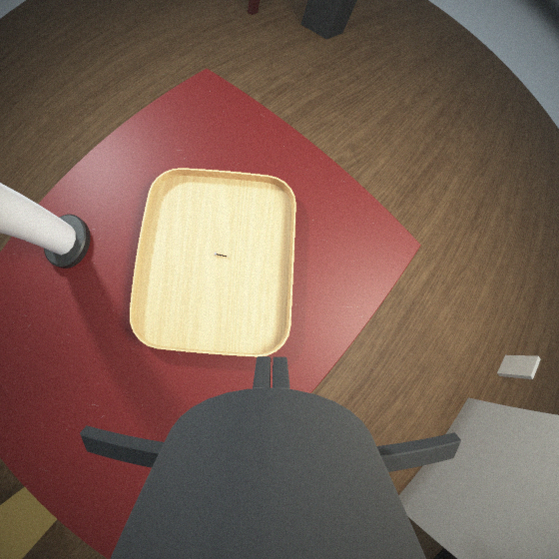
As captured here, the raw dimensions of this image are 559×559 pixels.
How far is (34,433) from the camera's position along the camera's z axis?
1.058 ft

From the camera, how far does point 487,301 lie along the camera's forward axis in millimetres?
1378

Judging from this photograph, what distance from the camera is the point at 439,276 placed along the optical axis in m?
1.335

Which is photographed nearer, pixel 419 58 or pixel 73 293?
pixel 73 293

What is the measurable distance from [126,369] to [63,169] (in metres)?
1.315

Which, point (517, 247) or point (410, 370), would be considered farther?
point (517, 247)

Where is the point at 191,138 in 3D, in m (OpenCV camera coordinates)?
(-0.159, -0.255, 0.459)

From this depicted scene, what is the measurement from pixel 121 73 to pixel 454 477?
9.179 ft

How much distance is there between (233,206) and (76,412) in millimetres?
432

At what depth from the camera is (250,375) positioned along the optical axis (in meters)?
0.412

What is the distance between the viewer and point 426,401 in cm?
121.2

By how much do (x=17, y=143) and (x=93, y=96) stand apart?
21.64 inches

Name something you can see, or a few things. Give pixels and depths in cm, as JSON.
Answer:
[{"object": "tray", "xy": [206, 283], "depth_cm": 42.0}]

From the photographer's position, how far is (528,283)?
4.878 ft

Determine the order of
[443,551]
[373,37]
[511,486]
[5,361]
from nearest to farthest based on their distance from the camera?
1. [5,361]
2. [511,486]
3. [443,551]
4. [373,37]

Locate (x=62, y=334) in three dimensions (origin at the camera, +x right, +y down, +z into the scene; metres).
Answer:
(-0.352, 0.090, 0.367)

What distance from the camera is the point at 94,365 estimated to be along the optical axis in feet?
1.216

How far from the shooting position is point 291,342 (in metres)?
0.431
